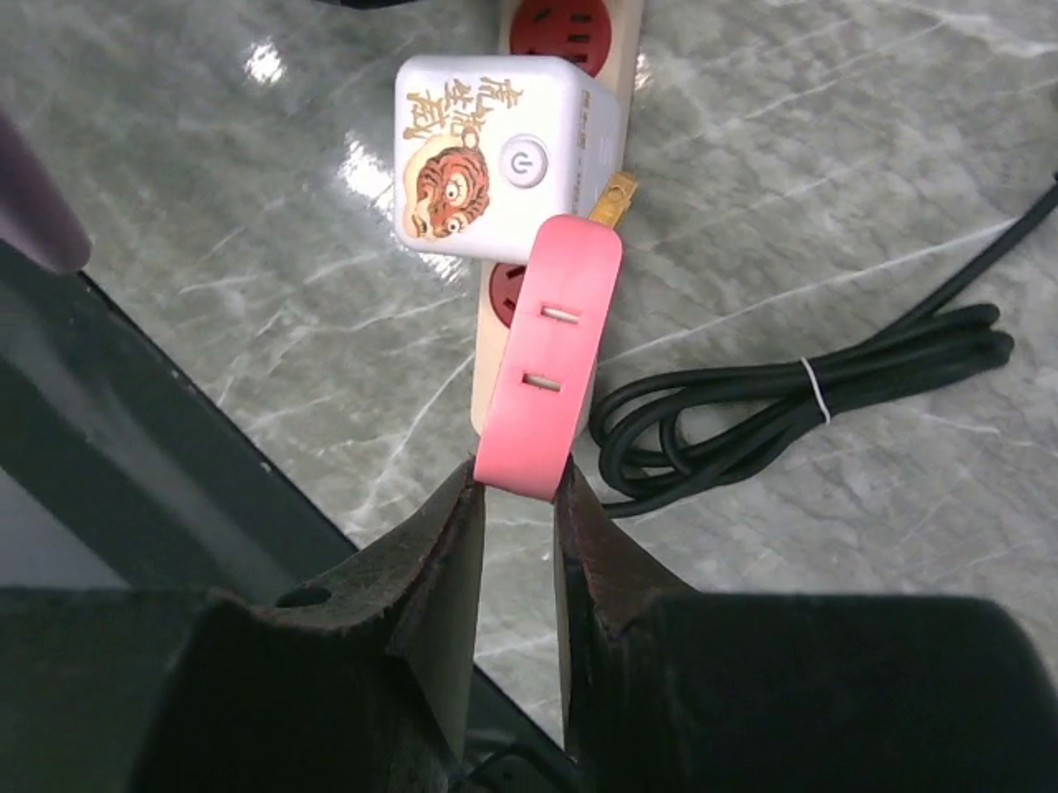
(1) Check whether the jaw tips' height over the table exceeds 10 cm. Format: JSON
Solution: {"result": true}
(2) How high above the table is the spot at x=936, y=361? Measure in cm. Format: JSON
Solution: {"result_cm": 2.6}
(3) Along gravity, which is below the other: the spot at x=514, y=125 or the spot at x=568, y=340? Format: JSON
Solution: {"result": "spot at x=514, y=125"}
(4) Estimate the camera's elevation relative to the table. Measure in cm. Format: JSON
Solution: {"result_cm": 28.6}
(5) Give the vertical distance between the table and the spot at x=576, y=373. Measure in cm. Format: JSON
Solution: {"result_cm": 17.1}
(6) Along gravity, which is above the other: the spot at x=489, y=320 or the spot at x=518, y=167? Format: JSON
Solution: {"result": "spot at x=518, y=167"}
